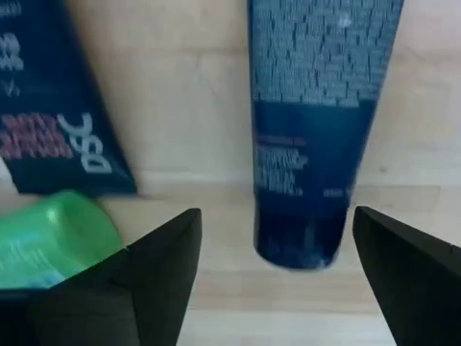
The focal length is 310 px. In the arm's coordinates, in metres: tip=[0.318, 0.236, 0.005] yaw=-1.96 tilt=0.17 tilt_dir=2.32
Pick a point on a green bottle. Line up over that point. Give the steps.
Green bottle: pixel (22, 250)
Where the gripper would land: (284, 224)
Error right in the picture ≈ -0.087 m
Error up in the picture ≈ -0.004 m
Picture right, in the arm's axes = (cos(yaw), sin(yaw)) = (cos(-1.96), sin(-1.96)) = (-0.379, -0.925)
Picture up, in the arm's axes = (-sin(yaw), cos(yaw)) = (0.925, -0.379)
Move = error right · picture right + error up · picture up = -0.087 · (-0.379, -0.925) + (-0.004) · (0.925, -0.379) = (0.029, 0.082) m
Goal = tip + move = (0.318, 0.236) + (0.029, 0.082) = (0.347, 0.318) m
Distance to move = √(0.029² + 0.082²) = 0.087 m
Lined up before the move (within 0.02 m)? 0.087 ≥ 0.02, so no
